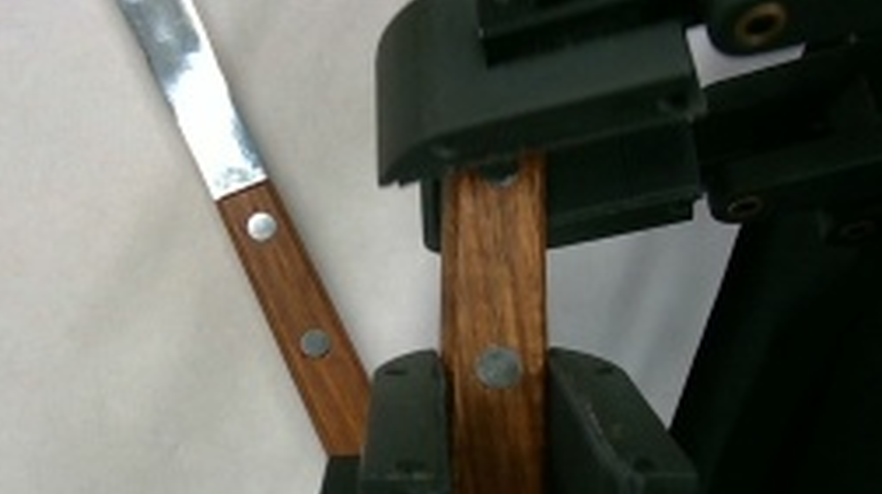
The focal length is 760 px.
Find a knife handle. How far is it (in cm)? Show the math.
Pixel: (313, 345)
Edges: (276, 332), (330, 307)
Span in the image = √((330 − 276)² + (332 − 307)²) = 60 px
Actual span ≈ 1.2 cm
Distance = focal length × actual span / span in the image = 760 × 1.2 / 60 = 15.2 cm
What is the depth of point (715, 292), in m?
0.189
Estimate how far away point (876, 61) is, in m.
0.111
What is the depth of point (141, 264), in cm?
16.6
